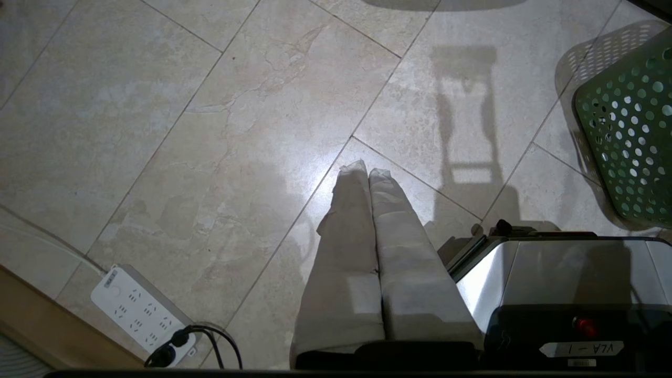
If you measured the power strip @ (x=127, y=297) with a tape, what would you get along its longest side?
18.3cm.
